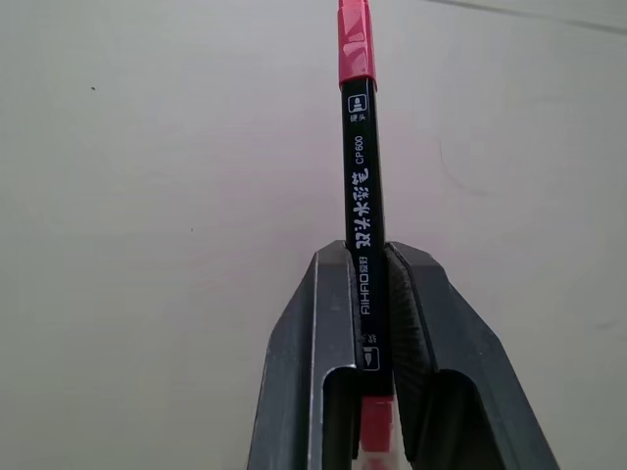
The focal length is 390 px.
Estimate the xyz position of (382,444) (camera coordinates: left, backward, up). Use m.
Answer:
(-0.016, -0.084, -0.046)

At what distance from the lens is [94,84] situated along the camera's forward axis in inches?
6.86

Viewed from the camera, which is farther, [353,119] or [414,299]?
[353,119]

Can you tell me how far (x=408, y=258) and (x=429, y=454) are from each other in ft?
0.124

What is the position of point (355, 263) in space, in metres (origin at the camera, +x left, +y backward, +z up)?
(-0.011, -0.091, -0.007)

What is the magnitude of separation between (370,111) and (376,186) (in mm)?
19

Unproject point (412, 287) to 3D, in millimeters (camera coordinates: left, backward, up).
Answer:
(-20, -74, -10)

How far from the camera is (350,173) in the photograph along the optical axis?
3.75 inches

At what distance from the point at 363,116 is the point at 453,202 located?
0.285 feet

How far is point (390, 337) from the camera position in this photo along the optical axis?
0.277 feet

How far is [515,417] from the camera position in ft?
0.182

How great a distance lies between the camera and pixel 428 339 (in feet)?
0.208

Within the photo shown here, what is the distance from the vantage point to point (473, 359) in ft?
0.201

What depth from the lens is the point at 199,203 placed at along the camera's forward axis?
153 mm

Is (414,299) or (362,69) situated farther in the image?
(362,69)

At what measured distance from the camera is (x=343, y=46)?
0.101 meters

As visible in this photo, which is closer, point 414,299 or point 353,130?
point 414,299

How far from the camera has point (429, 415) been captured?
6.4 centimetres

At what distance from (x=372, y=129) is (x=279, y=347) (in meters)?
0.058

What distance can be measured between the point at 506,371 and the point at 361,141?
59 mm
